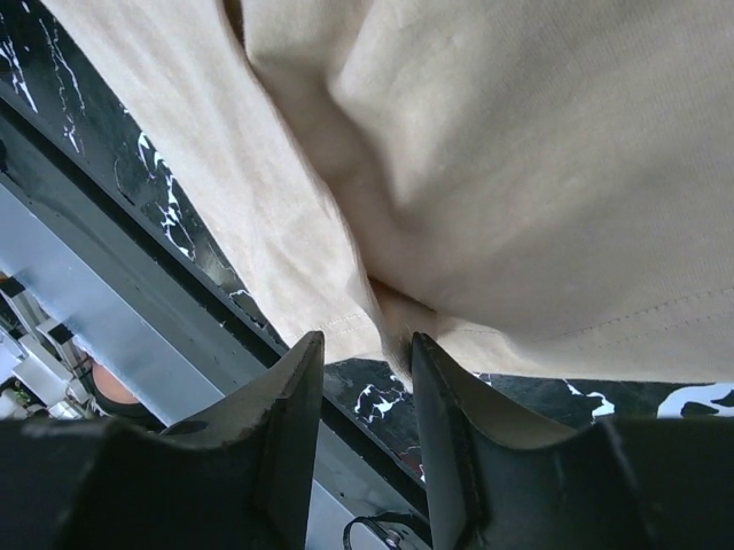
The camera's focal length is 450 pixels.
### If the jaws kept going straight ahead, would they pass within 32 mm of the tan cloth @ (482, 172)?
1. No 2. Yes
1

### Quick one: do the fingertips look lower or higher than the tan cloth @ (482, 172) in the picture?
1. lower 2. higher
1

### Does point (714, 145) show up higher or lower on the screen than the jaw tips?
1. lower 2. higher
2

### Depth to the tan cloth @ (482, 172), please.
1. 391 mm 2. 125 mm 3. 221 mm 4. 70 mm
2

